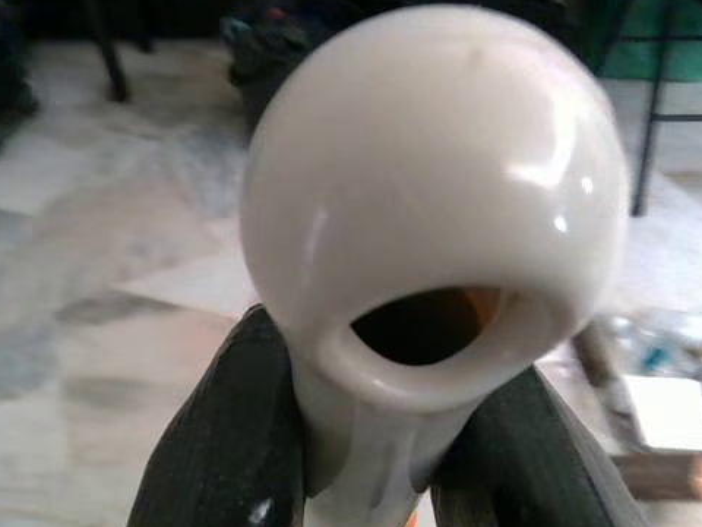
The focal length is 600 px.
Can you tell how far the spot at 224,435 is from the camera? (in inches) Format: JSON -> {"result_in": 2.5}
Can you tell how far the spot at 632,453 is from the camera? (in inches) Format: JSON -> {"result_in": 32.0}
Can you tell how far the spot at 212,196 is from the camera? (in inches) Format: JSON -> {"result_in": 46.4}
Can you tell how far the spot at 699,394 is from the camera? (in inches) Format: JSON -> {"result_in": 34.1}
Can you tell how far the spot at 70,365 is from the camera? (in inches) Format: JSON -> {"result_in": 35.4}
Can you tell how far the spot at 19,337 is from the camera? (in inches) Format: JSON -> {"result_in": 36.7}
